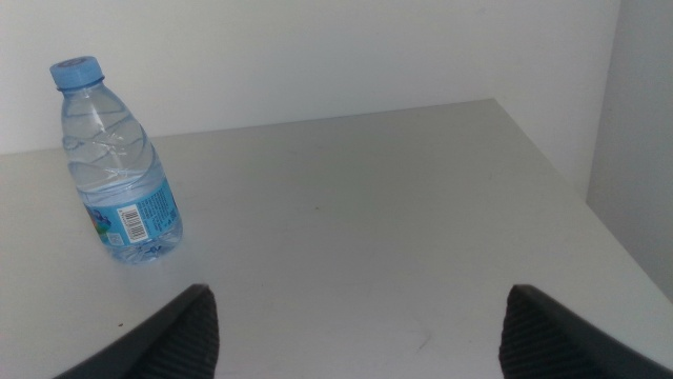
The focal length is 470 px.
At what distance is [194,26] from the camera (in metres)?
0.56

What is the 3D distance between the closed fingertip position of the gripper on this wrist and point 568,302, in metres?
0.25

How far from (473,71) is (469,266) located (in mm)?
328

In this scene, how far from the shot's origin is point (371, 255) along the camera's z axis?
37.8 cm

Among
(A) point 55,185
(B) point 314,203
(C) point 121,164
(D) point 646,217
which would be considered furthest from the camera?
(D) point 646,217

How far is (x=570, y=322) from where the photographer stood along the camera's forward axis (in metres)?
0.09

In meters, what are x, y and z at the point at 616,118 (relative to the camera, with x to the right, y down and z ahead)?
(0.354, -0.090, 0.606)

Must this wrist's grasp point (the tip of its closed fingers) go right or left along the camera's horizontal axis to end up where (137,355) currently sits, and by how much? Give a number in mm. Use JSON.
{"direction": "left", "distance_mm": 41}

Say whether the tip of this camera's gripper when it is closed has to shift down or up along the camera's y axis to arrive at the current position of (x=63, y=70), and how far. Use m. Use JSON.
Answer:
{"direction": "up", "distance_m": 0.114}

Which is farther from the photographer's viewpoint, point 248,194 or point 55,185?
point 55,185

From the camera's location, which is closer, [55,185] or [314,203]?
[314,203]

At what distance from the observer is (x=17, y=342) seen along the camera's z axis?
0.34m

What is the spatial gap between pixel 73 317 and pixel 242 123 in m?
0.34

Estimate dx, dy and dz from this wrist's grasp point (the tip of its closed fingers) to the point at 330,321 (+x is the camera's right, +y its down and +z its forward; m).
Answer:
(-0.011, 0.058, 0.204)

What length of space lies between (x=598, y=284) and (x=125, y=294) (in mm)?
345

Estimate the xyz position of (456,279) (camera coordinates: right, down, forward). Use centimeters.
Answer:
(8.7, 6.5, 34.5)

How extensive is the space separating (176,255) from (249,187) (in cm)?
11.3

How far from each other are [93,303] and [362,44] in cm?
40.0

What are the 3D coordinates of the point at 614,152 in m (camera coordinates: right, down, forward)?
(0.361, -0.048, 0.623)

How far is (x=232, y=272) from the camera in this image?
0.38 m

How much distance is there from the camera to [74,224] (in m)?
0.47

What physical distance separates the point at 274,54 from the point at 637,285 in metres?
0.44

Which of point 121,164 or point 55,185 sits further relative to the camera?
point 55,185

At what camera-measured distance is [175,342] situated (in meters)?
0.09

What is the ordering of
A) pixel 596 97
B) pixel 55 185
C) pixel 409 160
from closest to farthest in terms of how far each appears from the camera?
pixel 409 160, pixel 55 185, pixel 596 97

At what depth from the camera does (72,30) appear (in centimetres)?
55.5

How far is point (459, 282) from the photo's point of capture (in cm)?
34.2
